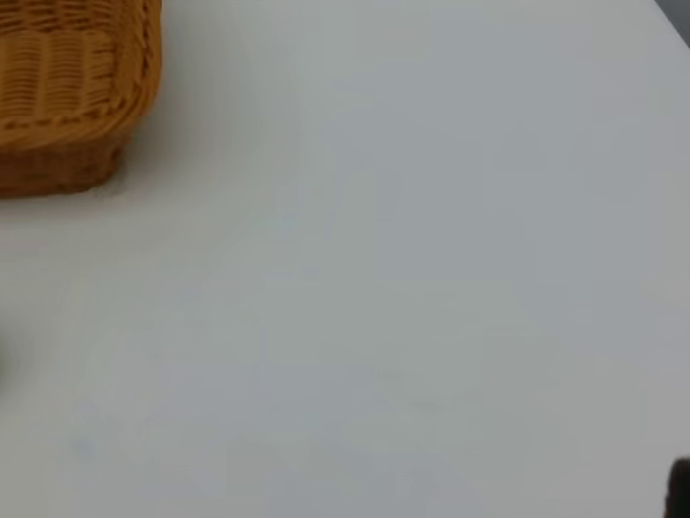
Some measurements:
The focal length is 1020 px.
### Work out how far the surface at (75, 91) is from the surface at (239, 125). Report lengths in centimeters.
10 centimeters.

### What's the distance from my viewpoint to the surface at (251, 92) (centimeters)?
60 centimeters.

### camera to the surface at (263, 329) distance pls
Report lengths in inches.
19 inches.

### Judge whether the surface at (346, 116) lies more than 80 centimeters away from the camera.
No.

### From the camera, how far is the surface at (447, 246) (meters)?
0.51 meters.

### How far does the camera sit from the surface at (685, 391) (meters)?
0.45 meters.

